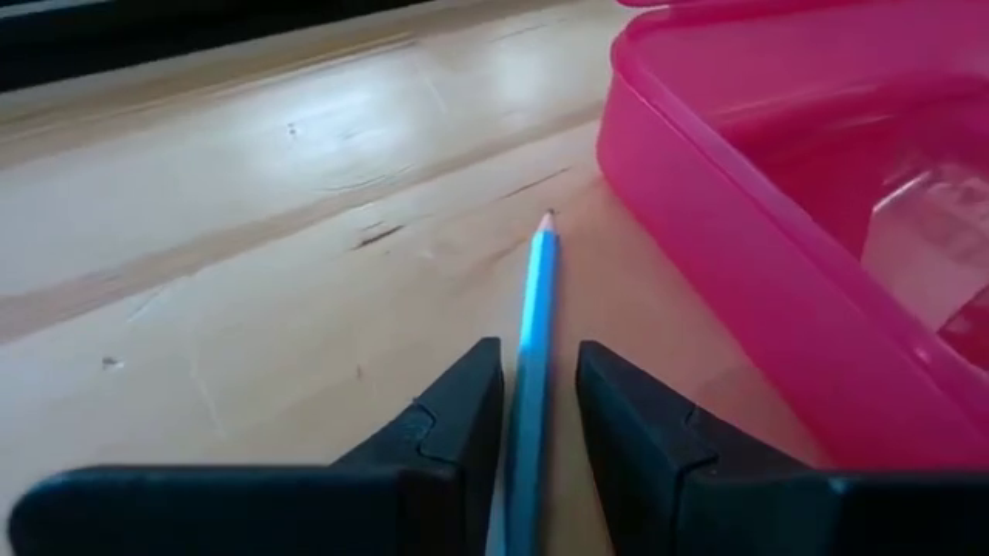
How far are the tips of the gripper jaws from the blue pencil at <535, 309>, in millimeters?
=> 14 millimeters.
